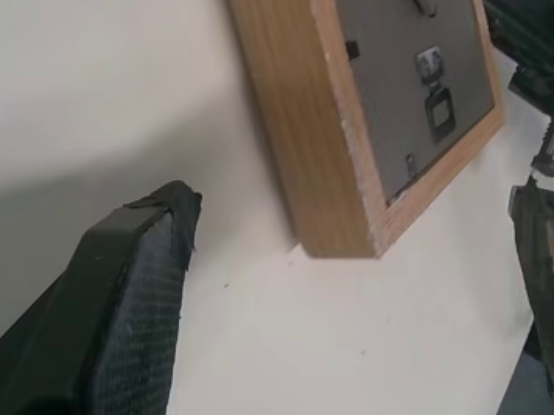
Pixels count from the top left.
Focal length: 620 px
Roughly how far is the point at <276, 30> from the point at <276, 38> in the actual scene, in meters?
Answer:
0.002m
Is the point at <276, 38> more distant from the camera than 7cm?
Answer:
yes
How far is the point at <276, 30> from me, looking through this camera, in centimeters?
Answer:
13.6cm
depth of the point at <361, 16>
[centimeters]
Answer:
14.8cm
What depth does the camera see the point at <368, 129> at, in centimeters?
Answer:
14.6cm
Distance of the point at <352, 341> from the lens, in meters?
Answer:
0.181m
